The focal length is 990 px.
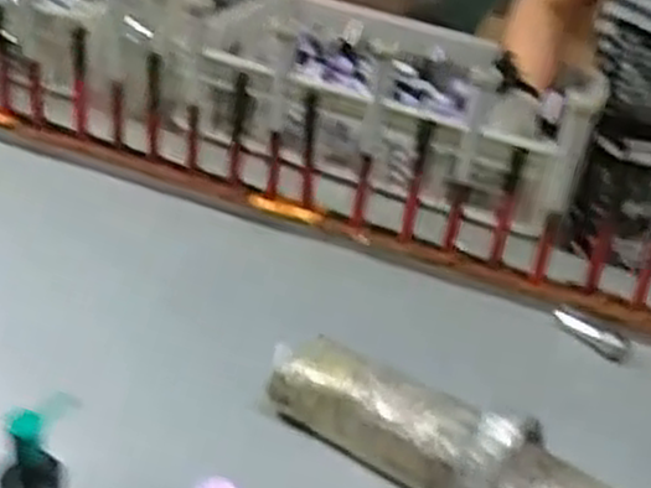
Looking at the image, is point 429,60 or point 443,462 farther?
point 429,60

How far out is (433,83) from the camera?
1.452 metres

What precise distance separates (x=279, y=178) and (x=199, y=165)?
102 millimetres

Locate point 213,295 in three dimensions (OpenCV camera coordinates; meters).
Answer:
(-0.127, 0.059, 1.132)

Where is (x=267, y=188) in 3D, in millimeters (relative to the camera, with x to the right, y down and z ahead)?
(-65, -61, 1112)

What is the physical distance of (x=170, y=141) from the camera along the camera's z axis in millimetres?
1152

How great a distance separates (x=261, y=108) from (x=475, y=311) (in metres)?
0.322

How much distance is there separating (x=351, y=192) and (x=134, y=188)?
0.257 m

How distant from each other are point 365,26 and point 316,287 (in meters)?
0.538

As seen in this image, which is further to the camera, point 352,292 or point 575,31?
point 575,31

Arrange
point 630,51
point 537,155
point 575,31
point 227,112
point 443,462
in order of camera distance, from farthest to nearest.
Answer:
point 575,31 > point 630,51 > point 227,112 > point 537,155 > point 443,462

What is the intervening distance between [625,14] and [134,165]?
0.663m

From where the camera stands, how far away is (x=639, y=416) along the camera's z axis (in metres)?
0.973

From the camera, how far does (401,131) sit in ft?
3.425

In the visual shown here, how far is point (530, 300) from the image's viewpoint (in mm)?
1039

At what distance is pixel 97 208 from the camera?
1.152 m

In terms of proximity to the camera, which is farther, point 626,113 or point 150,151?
point 626,113

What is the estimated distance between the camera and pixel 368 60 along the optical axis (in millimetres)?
1471

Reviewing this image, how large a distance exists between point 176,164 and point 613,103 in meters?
0.589

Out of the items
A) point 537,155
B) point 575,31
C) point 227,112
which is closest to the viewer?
point 537,155

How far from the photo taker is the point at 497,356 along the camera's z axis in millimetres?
1044

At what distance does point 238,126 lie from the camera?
3.602 ft

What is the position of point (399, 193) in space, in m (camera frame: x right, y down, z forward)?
(0.081, -0.054, 1.073)
